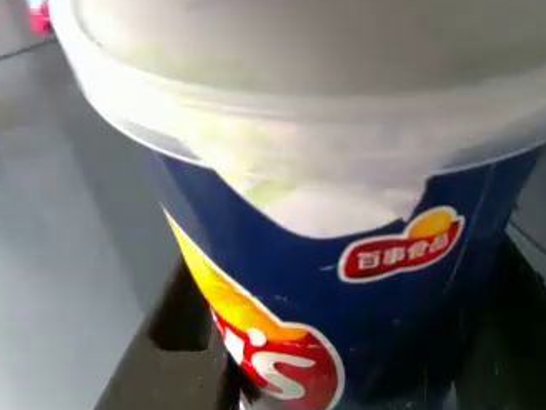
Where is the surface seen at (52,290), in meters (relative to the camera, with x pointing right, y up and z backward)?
(-0.113, -0.045, -0.292)

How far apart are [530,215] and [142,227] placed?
20.3 cm

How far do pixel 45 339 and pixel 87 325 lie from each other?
0.020 m

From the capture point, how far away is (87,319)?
27.8 cm

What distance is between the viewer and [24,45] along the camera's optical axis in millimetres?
473

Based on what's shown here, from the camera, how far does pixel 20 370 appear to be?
262mm

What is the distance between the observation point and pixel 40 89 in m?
0.422

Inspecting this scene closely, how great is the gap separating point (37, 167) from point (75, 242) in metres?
0.077

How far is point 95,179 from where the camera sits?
34.7cm

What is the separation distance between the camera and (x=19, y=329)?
0.912ft

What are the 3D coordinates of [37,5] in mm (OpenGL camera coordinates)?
(-200, 170, -482)

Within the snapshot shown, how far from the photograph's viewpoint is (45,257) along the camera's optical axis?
1.010 feet

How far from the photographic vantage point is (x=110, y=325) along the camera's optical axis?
275mm

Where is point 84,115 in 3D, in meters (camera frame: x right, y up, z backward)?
(-0.131, 0.062, -0.392)

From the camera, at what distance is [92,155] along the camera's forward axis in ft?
1.190
